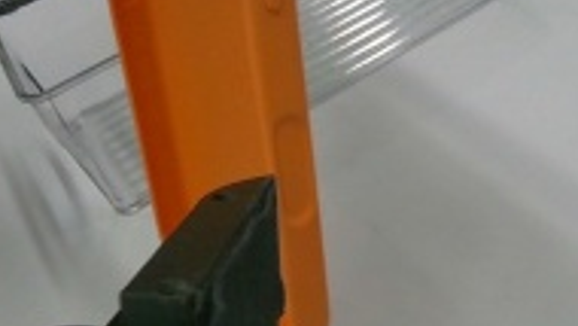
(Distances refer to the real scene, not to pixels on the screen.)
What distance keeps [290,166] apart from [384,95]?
7.51 inches

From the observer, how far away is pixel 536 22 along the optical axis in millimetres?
331

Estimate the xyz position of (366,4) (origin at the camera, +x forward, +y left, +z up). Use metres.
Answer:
(0.384, -0.046, 0.092)

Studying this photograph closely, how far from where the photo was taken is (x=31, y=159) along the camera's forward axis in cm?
37.1

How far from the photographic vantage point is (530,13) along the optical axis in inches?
13.28

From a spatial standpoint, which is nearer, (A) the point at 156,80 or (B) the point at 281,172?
(B) the point at 281,172

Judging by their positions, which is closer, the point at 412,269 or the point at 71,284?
the point at 412,269

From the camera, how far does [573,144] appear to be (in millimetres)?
267

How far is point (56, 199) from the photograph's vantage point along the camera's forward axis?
344 millimetres

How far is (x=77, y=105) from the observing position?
0.289 metres

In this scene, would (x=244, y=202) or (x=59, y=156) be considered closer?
(x=244, y=202)

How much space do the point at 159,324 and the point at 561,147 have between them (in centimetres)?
23.8

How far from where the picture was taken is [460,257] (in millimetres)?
247

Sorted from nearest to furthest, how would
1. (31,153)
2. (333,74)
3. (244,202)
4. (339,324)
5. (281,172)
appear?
(244,202) < (281,172) < (339,324) < (333,74) < (31,153)

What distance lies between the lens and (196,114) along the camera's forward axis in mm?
188

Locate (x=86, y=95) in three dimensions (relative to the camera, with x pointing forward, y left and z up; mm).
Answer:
(285, 79, 27)

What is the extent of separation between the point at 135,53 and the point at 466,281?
0.138 m

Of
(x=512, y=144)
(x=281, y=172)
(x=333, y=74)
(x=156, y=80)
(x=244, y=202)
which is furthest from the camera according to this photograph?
(x=333, y=74)

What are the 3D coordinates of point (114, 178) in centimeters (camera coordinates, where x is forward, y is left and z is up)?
(34.0, 8.2, -0.8)

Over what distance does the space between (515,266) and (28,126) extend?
279 millimetres

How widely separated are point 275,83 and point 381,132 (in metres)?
0.177

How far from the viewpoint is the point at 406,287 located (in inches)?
9.69

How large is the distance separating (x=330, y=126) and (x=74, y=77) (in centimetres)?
11.3
